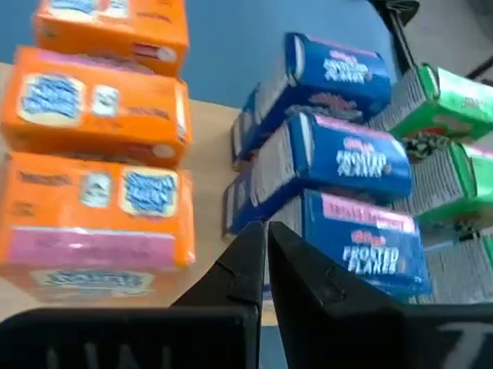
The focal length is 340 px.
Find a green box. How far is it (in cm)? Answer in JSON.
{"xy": [446, 108], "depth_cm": 23.7}
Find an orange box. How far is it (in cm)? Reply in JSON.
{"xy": [92, 242], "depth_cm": 11.8}
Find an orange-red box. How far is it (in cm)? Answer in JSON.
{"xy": [85, 108], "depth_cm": 13.5}
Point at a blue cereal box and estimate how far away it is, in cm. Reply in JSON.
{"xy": [326, 154], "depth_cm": 16.8}
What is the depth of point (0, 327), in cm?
3.5
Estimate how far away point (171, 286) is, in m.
0.155
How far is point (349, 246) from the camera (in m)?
0.155
